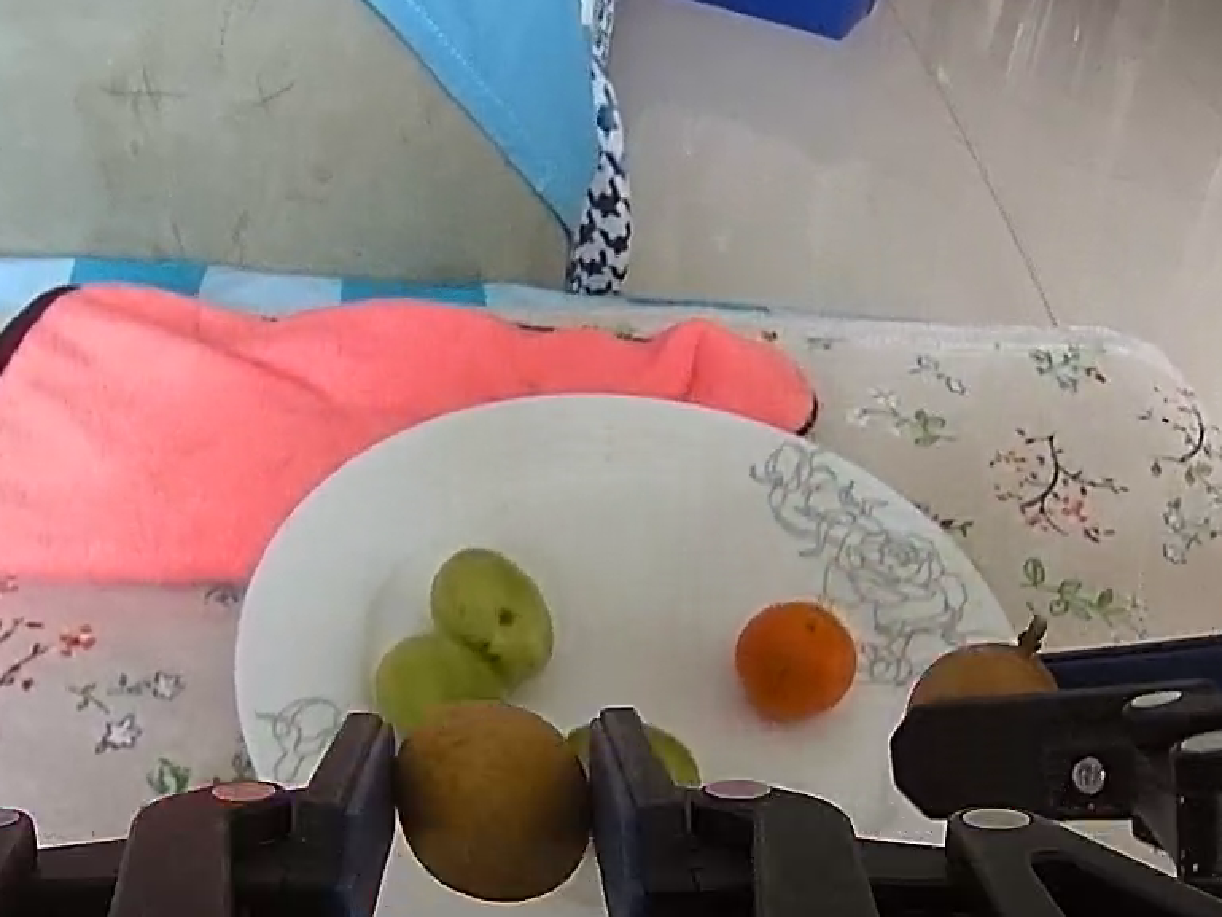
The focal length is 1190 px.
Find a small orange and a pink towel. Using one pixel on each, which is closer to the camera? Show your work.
Small orange: pixel (796, 658), depth ≈ 27.6 cm
Pink towel: pixel (132, 435), depth ≈ 32.7 cm
Compare the depths: 27.6 < 32.7
Closer to the camera: small orange
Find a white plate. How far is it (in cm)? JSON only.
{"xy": [662, 521], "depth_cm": 34.1}
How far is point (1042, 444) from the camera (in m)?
0.400
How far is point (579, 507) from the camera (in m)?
0.343
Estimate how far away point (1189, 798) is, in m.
0.119
